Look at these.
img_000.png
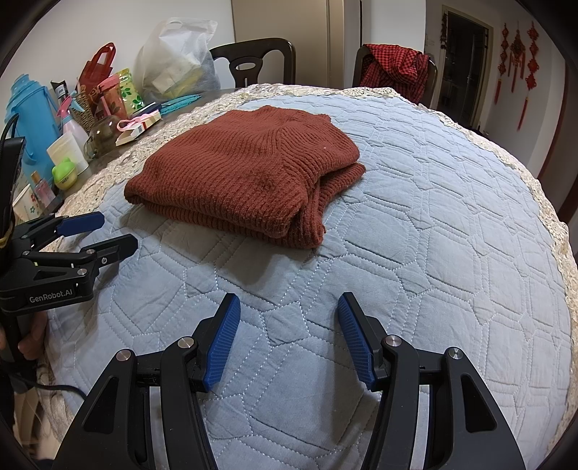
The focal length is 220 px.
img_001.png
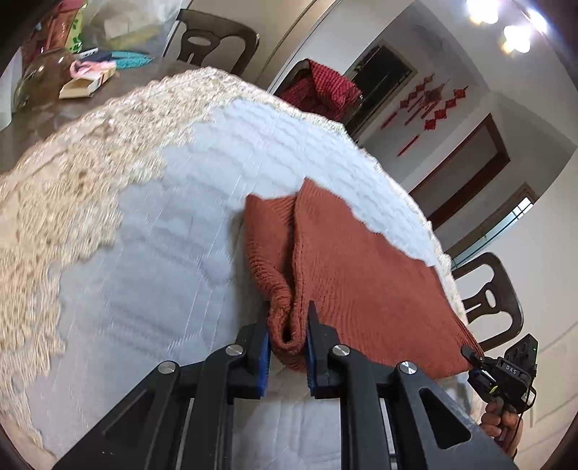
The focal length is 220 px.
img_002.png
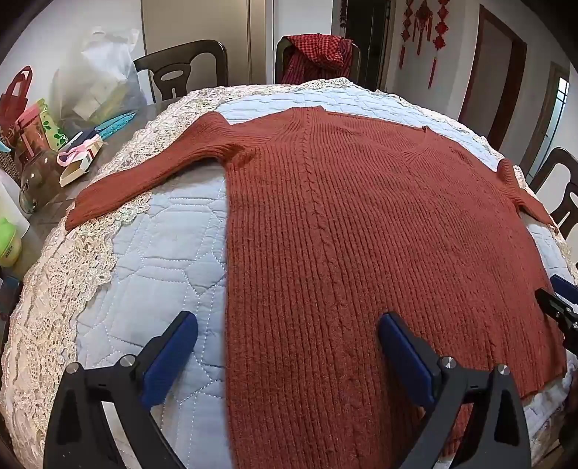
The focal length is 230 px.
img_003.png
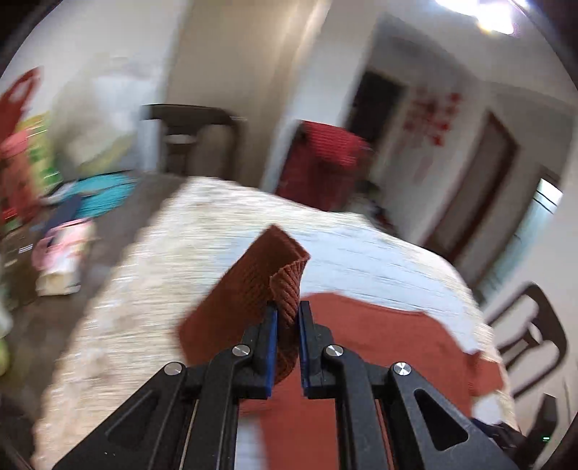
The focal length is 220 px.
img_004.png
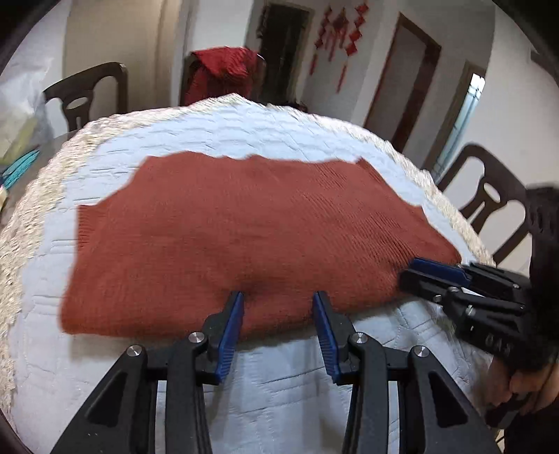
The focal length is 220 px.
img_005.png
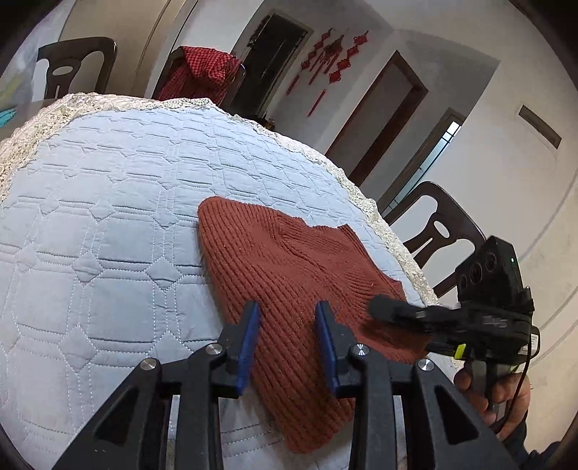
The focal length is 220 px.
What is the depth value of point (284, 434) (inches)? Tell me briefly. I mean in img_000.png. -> Roughly 3.0 in.
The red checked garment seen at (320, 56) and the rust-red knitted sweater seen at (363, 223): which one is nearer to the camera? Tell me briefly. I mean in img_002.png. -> The rust-red knitted sweater, by the look of it.
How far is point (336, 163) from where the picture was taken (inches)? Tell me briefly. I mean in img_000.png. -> About 6.1 in.
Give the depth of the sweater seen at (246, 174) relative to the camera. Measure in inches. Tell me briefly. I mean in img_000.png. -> Maybe 5.5 in.
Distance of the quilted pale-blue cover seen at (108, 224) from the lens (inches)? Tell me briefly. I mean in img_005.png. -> Close to 5.6 in.
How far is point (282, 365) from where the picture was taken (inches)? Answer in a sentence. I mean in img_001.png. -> It's about 4.9 in away.
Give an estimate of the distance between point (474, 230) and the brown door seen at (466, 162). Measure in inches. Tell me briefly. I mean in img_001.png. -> Best guess: 36.1 in.
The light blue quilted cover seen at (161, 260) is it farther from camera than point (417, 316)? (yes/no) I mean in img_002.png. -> Yes
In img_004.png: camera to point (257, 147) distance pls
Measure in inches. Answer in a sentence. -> I'd estimate 11.5 in.
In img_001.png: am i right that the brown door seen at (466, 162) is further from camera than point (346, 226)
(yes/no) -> Yes
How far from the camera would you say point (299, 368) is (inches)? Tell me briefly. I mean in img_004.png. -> Approximately 4.5 in.
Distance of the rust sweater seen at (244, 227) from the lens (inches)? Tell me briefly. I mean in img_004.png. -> 6.7 in.
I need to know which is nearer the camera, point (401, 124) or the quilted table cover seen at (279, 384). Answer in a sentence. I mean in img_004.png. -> The quilted table cover seen at (279, 384) is the nearer one.
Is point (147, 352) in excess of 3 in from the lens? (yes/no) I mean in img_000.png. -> Yes
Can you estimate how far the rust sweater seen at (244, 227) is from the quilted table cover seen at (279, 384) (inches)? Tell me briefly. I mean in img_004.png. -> approx 4.6 in
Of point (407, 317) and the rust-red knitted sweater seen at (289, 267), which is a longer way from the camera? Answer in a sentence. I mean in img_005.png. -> The rust-red knitted sweater seen at (289, 267), it's more distant.
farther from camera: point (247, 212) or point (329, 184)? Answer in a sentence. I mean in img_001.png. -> I'd go with point (329, 184).
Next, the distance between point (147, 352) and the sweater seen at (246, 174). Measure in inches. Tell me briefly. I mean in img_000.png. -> Estimated: 5.1 in.
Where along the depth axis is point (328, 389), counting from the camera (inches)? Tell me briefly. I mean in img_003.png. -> About 2.5 in.
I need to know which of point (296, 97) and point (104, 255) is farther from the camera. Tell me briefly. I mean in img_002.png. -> Point (296, 97), by depth.
